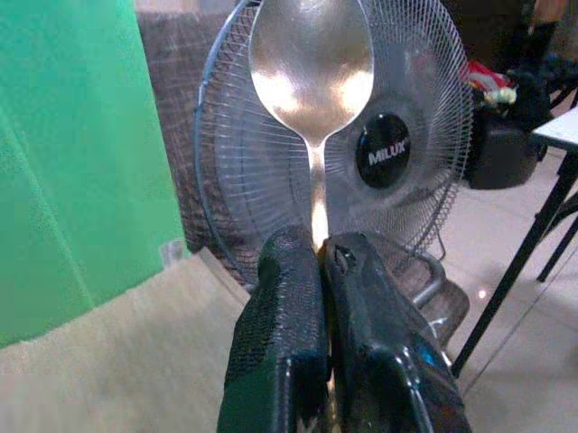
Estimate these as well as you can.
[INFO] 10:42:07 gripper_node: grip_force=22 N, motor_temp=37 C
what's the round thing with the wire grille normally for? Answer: It blows air around to keep people cool.
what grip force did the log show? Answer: 22 N
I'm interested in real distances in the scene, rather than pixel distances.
Straight-line distance, the point at [60, 173] to the point at [297, 294]? Answer: The Euclidean distance from the point at [60, 173] to the point at [297, 294] measures 9.5 inches.
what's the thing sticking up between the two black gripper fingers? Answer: A metal spoon
How far is it from the spoon located at [311, 63] over to the point at [69, 375]? Answer: The distance separating the spoon located at [311, 63] and the point at [69, 375] is roughly 11.2 inches.
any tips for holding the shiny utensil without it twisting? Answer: Grip the handle firmly along its flat faces and move slowly so the heavier bowl end doesn't swing.
